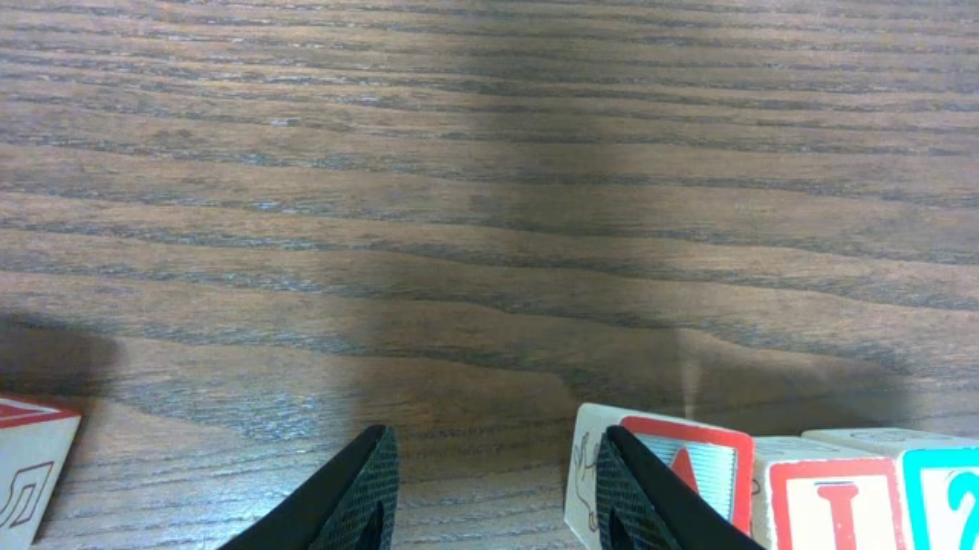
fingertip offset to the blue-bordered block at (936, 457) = right: 10 cm, down: 1 cm, forward: 1 cm
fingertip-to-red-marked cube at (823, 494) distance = 7 cm
